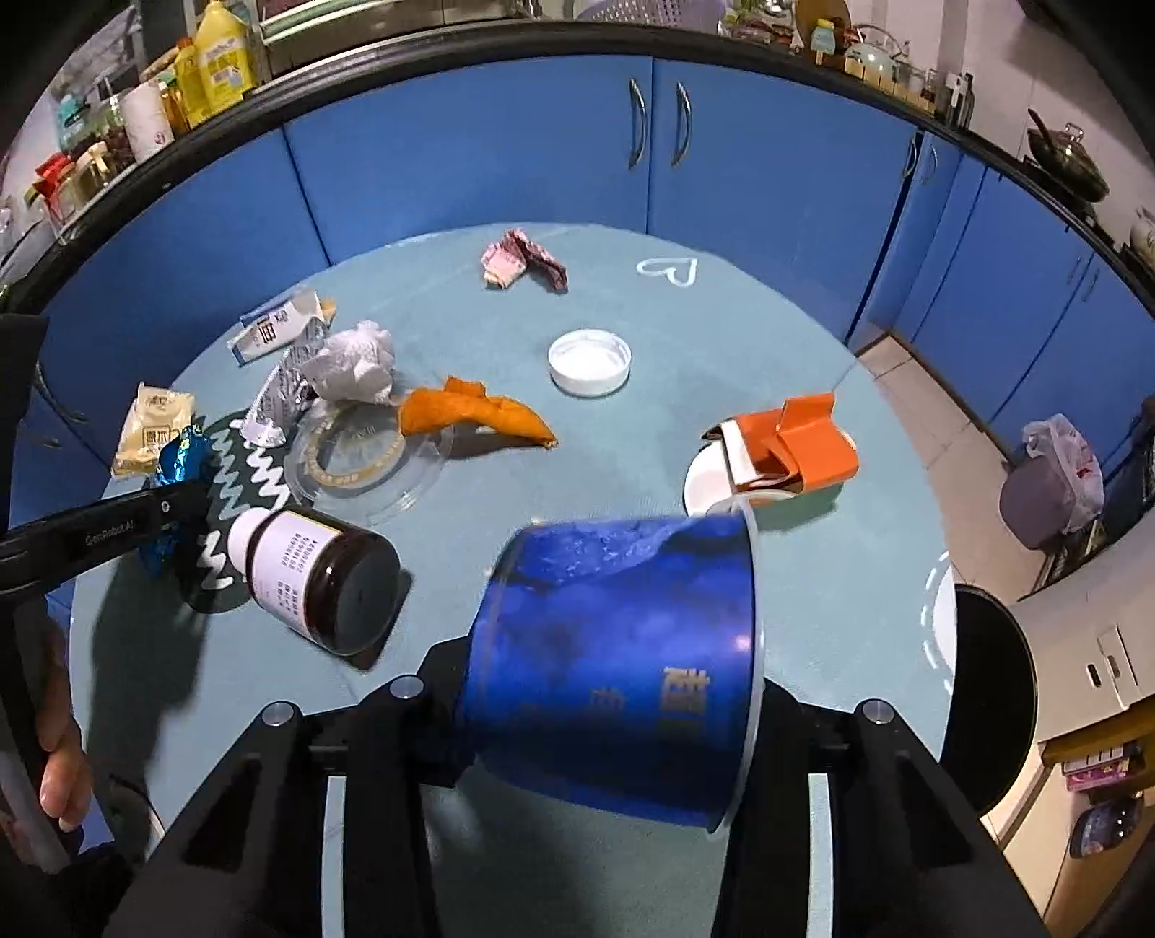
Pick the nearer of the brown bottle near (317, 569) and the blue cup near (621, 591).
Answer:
The blue cup, I think.
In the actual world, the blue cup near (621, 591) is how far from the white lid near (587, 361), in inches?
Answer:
About 6.2 inches apart.
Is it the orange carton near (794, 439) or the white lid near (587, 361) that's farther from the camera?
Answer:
It would be the white lid.
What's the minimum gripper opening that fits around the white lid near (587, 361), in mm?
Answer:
41 millimetres, roughly.
